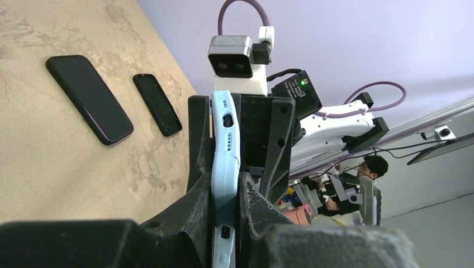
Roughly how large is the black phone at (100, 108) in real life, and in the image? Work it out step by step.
Actual size ≈ 15.2 cm
Edge pixels: (61, 56), (122, 138)
Size in pixels = √((122 − 61)² + (138 − 56)²) = 102 px
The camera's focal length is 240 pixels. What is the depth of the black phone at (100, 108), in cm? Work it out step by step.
Depth = focal length × actual size ÷ size in pixels = 240 × 15.2 ÷ 102 = 35.8 cm
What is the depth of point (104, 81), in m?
0.434
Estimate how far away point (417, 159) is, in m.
0.794
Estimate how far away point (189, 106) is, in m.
0.255
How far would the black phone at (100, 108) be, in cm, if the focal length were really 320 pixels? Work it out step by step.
Depth = focal length × actual size ÷ size in pixels = 320 × 15.2 ÷ 102 = 47.7 cm
